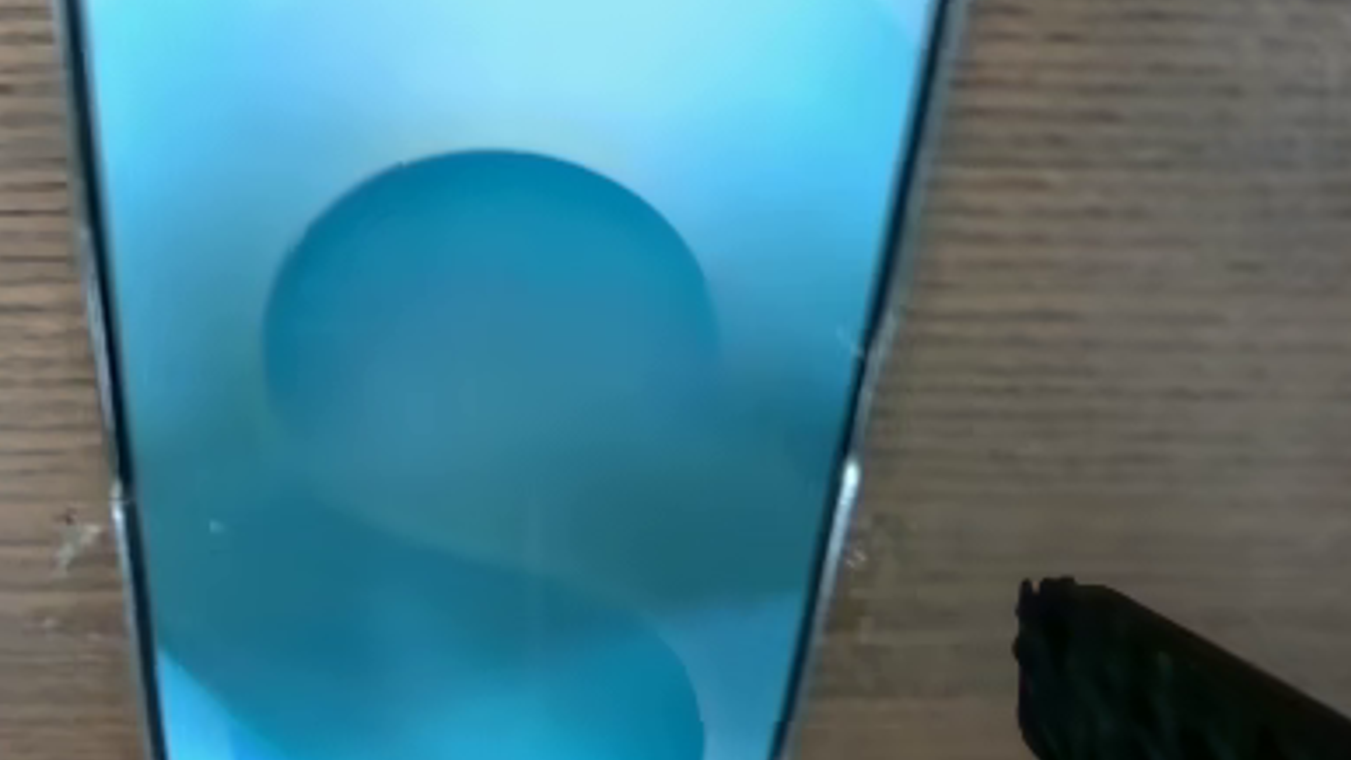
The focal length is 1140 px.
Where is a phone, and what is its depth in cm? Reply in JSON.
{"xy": [509, 61], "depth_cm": 9.1}
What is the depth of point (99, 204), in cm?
9.7
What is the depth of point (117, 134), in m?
0.09
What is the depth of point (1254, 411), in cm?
12.0
